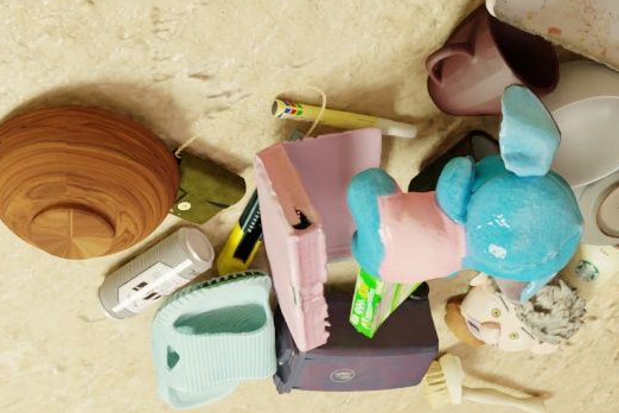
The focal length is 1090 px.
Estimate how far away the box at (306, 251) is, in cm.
95.6
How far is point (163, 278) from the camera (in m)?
0.95
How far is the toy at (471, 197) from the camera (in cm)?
87.0
